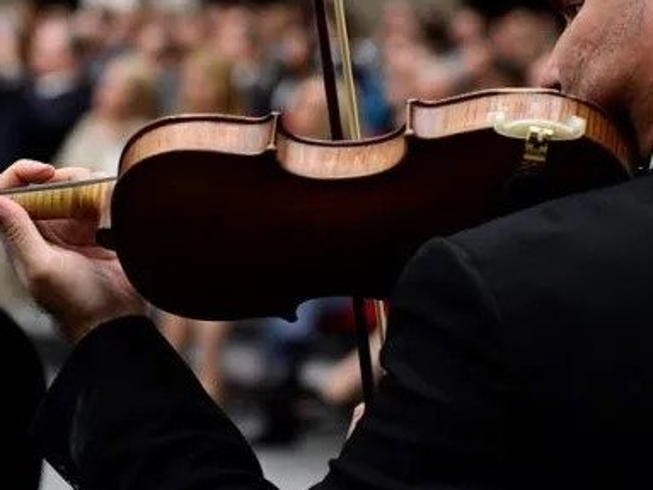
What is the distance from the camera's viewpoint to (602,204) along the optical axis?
4.91 feet

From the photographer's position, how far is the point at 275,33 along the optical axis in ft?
40.2

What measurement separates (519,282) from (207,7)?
1343 cm

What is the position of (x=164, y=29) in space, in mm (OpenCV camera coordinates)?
(-1023, -1357, 11636)

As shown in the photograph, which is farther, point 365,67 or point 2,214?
point 365,67

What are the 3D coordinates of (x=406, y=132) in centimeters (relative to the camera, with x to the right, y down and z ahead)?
(8, -11, 185)

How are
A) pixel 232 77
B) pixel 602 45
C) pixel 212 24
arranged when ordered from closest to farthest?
pixel 602 45, pixel 232 77, pixel 212 24

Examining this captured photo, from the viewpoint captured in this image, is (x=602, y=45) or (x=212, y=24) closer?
(x=602, y=45)

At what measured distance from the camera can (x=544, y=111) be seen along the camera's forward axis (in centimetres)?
172

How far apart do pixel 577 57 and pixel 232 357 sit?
6.72 m

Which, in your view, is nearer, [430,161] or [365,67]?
[430,161]

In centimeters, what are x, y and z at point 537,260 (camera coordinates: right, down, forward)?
(16, 1, 145)

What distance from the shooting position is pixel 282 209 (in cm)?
188

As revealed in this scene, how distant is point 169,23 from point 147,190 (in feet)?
35.1

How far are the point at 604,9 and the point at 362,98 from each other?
24.2ft

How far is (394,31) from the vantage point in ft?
33.5

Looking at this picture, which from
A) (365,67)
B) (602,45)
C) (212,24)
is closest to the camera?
(602,45)

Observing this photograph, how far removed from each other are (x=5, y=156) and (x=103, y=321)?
6.66 metres

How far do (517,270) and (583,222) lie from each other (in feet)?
0.25

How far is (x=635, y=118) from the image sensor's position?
66.1 inches

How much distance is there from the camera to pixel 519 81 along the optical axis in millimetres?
6415

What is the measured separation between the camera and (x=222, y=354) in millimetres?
7255

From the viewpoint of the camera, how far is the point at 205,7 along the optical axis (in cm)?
1475
